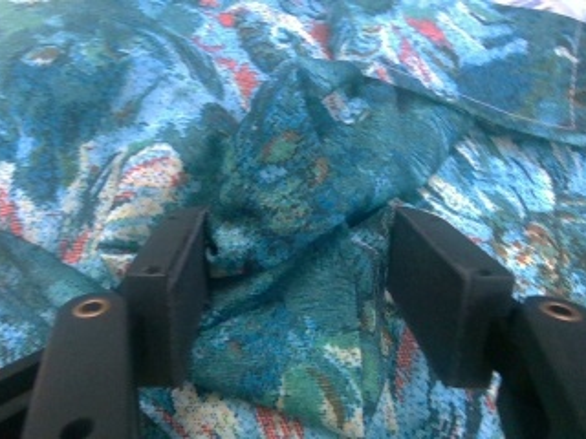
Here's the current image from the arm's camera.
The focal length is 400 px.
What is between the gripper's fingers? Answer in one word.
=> Fabric
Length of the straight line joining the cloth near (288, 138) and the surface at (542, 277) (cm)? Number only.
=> 8.6
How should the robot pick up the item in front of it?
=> Pinch a raised fold gently between both fingers and lift slowly so it doesn't snag or slip.
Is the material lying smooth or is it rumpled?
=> It is rumpled, with raised folds and creases.
